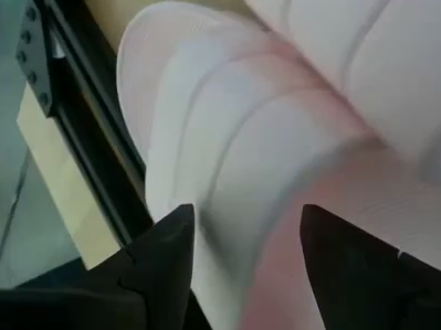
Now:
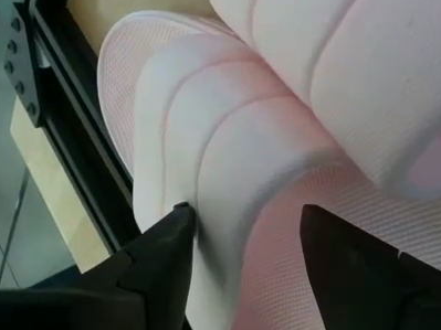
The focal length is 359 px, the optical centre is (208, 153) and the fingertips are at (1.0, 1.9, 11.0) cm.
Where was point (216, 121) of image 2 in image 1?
[243, 115]
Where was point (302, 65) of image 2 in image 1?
[337, 59]
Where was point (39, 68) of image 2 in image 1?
[53, 59]
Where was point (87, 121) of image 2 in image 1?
[102, 113]
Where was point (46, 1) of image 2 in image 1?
out of view
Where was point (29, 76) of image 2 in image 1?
[42, 66]
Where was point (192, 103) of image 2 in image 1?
[219, 95]
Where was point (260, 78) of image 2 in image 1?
[292, 71]
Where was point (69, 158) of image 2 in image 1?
[80, 148]
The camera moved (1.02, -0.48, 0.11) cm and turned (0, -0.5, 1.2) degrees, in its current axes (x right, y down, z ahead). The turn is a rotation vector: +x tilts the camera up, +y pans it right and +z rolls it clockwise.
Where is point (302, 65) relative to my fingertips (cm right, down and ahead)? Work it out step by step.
In image 1: (337, 59)
Lens distortion: small
Without the rotation = (337, 59) rotated by (0, 0.5, -1.2) degrees = (339, 56)
Shift in x = 339 - 302 = 37 px
Pixels from centre = 339 - 208 = 131 px
Depth = (focal length * move right - pixels from centre * move ahead) / shift = (359 * 1.02 - 131 * 0.11) / 37 = (366.18 - 14.41) / 37 = 351.77 / 37 = 9.5 cm
Right of the camera = (x - centre x) * depth / focal length = (302 - 208) * 9.5 / 359 = 2.5 cm
Down from the camera = (y - centre y) * depth / focal length = (65 - 153) * 9.5 / 359 = -2.3 cm
From the fingertips = (right, down, depth) - fingertips = (2.5, -2.3, 9.5) - (1.0, 1.9, 11.0) = (1.5, -4.2, -1.5) cm
Between the fingers? no
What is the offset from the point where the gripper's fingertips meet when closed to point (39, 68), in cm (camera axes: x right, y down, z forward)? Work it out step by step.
In image 1: (53, 59)
Lens distortion: small
Without the rotation = (53, 59) rotated by (0, 0.5, -1.2) degrees = (55, 63)
Shift in x = 55 - 39 = 16 px
Pixels from centre = 55 - 208 = -153 px
Depth = (focal length * move right - pixels from centre * move ahead) / shift = (359 * 1.02 - (-153) * 0.11) / 16 = (366.18 - (-16.83)) / 16 = 383.01 / 16 = 23.9 cm
Right of the camera ~ -11.4 cm
Down from the camera ~ -5.7 cm
From the fingertips = (right, down, depth) - fingertips = (-11.4, -5.7, 23.9) - (1.0, 1.9, 11.0) = (-12.4, -7.6, 12.9) cm
Between the fingers? no
